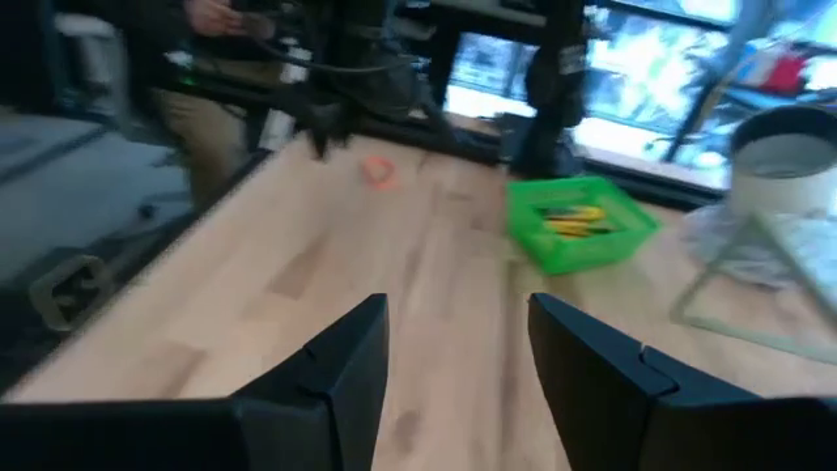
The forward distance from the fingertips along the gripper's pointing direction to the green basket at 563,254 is 12.1 in.
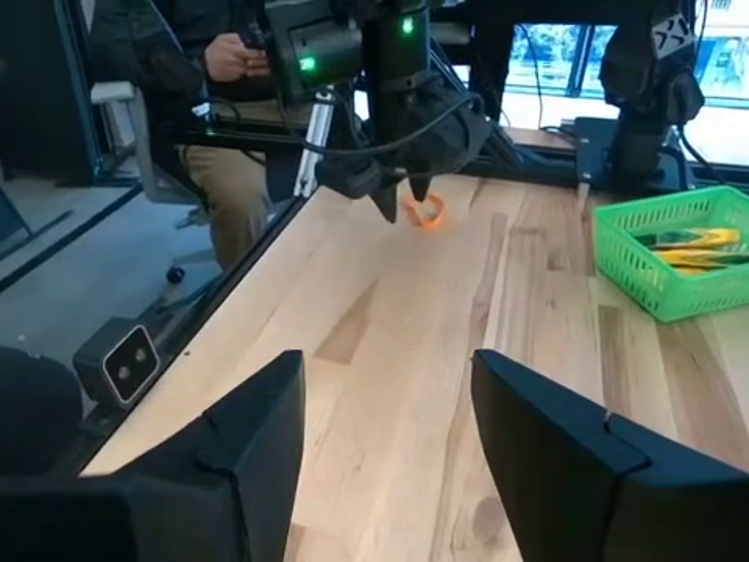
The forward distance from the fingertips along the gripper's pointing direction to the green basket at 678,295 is 10.5 in.
